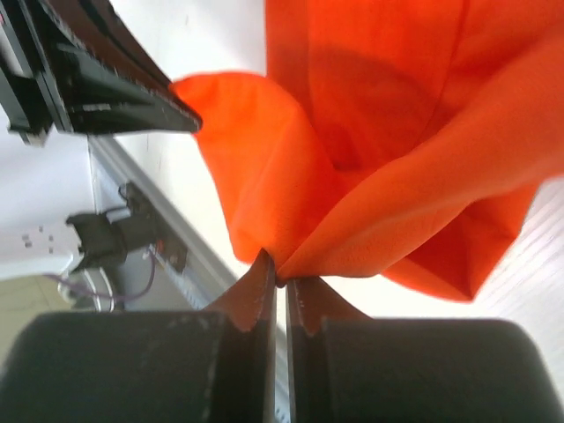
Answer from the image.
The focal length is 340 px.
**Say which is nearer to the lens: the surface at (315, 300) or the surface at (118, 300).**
surface at (315, 300)

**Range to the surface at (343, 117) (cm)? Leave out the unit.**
26.0

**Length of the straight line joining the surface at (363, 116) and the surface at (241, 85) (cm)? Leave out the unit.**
9.2

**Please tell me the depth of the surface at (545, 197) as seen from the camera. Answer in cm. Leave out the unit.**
19.3

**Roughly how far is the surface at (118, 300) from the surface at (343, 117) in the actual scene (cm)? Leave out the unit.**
86.0

